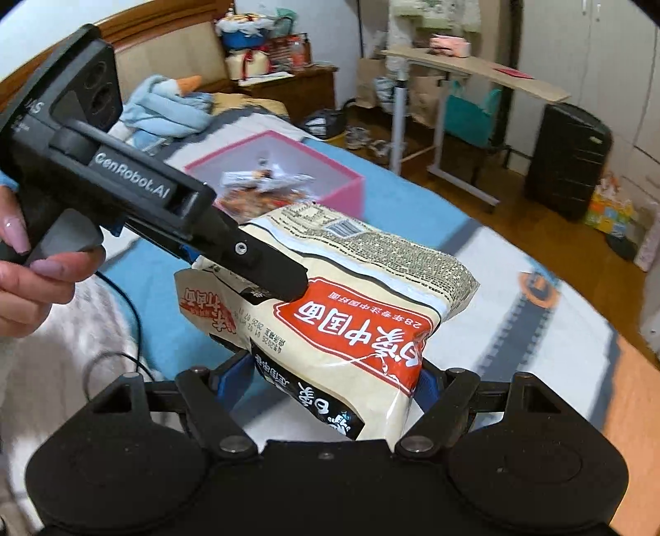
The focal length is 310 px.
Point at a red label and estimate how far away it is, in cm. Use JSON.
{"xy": [381, 337], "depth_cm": 11.5}
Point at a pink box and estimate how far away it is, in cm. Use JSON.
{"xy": [333, 177], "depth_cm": 51.0}
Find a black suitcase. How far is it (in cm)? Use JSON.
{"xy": [571, 153], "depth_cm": 94.7}
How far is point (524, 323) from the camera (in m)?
0.372
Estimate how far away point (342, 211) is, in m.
0.466
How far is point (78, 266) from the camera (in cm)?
12.3
